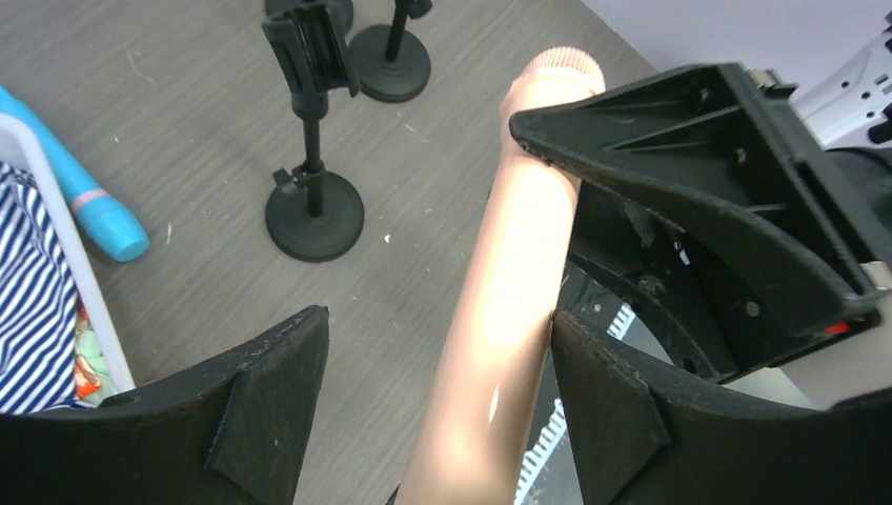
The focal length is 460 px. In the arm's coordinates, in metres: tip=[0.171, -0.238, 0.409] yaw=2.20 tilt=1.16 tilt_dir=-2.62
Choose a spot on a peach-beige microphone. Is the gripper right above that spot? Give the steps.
Peach-beige microphone: pixel (463, 470)
Where the gripper would land: (358, 360)
Offset right in the picture: about 0.003 m
Offset up in the picture: about -0.045 m
Picture right, in the arm's axes = (cos(yaw), sin(yaw)) = (cos(2.20), sin(2.20)) = (-0.589, 0.808)
Picture up, in the arm's axes = (-sin(yaw), cos(yaw)) = (-0.808, -0.589)
Move = offset right * picture right + offset up * picture up = 0.003 * (-0.589, 0.808) + (-0.045) * (-0.808, -0.589) = (0.035, 0.029) m
Target = tip + move = (0.171, -0.238) + (0.035, 0.029) = (0.206, -0.209) m
Length of the move = sqrt(0.035^2 + 0.029^2) = 0.045 m
Lined up (within 0.02 m)? 0.045 >= 0.02, so no
